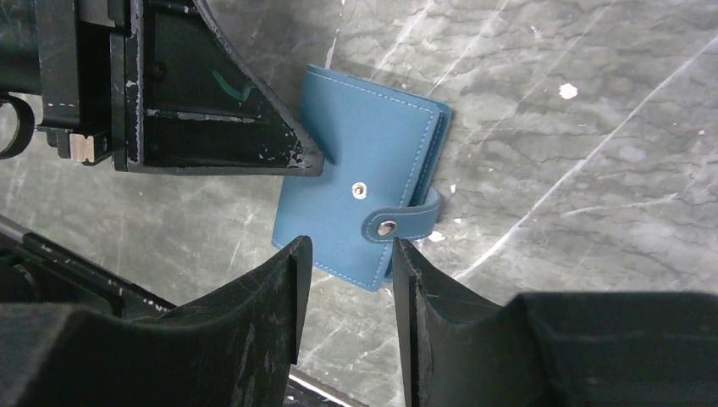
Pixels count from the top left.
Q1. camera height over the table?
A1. The camera is at 193 mm.

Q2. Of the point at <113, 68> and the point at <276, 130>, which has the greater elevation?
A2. It's the point at <113, 68>.

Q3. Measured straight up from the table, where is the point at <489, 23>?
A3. It's 0 mm up.

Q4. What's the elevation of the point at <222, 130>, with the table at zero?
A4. Its height is 60 mm.

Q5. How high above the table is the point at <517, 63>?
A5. It's 0 mm up.

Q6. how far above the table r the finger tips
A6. The drop is 63 mm.

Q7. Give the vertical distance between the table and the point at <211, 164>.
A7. It's 65 mm up.

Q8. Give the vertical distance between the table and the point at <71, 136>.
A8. Its height is 110 mm.

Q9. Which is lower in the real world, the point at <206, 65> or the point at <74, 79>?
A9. The point at <206, 65> is lower.

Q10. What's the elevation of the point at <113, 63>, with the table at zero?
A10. It's 93 mm up.

